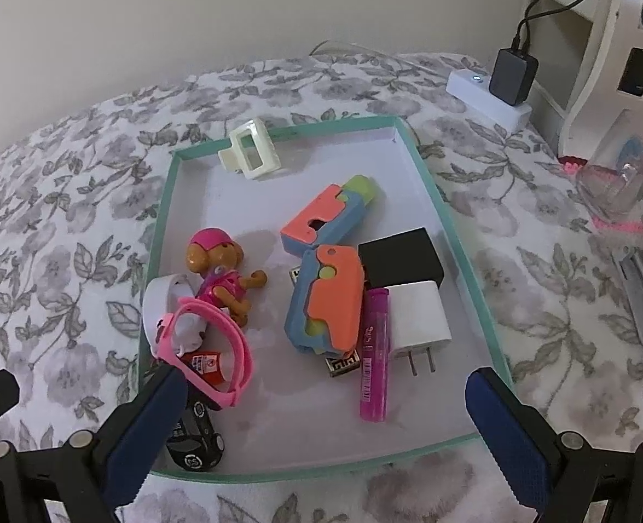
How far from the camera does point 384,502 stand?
16.3 centimetres

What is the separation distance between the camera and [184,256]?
0.893ft

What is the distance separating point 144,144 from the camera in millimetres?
374

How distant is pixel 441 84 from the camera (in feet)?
1.347

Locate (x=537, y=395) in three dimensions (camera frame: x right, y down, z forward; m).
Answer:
(0.153, 0.094, 0.189)

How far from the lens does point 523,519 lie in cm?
14.1

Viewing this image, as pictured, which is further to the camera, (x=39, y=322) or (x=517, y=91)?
(x=517, y=91)

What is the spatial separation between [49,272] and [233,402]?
0.280 metres

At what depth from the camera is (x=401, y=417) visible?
192 millimetres

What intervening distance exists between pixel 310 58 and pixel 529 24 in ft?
1.392

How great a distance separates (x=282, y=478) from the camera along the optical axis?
153mm

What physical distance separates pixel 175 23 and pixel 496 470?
2.266 ft

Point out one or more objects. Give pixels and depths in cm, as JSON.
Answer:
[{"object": "cream clip", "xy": [252, 149], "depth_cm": 30.5}]

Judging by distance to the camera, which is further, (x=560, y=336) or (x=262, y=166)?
(x=262, y=166)

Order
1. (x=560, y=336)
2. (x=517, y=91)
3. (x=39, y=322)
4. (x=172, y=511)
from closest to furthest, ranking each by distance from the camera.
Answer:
(x=172, y=511), (x=560, y=336), (x=39, y=322), (x=517, y=91)

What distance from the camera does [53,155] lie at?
0.414 m

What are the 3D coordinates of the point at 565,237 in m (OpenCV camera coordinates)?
(0.232, -0.024, 0.259)

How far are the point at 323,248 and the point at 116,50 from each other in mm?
565
